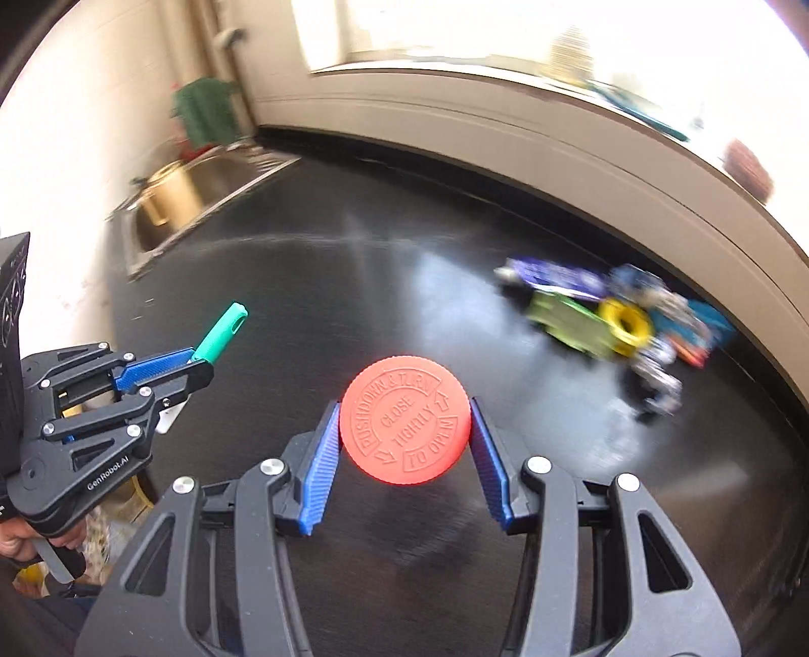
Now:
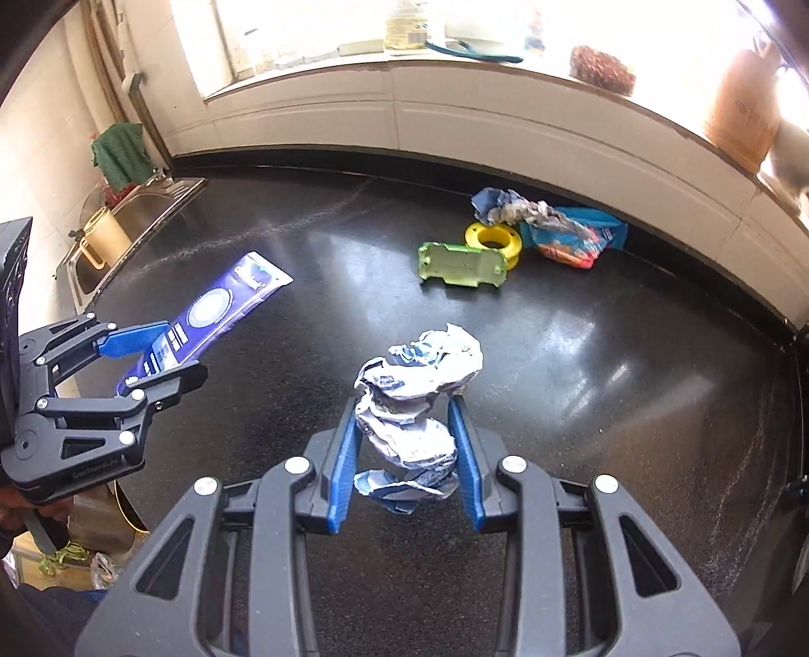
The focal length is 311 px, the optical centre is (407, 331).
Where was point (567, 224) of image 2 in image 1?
[692, 321]
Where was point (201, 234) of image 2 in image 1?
[293, 223]
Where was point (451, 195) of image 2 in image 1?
[586, 255]
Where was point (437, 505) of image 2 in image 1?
hidden
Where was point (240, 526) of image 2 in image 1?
on the gripper
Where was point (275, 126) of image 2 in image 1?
[393, 122]
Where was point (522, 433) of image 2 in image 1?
hidden
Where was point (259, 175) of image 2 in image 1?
[364, 170]
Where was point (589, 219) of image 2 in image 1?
[705, 315]
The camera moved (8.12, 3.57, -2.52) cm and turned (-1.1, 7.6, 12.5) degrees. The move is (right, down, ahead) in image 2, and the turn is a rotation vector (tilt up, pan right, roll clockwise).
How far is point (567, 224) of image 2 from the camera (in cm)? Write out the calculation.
Match in image 1: (692, 321)
Lens distortion: too large to triangulate
Depth by eye ~ 25.8 cm
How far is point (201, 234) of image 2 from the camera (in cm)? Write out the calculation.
Match in image 1: (293, 223)
Lens distortion: too large to triangulate
Depth by eye ~ 38.3 cm
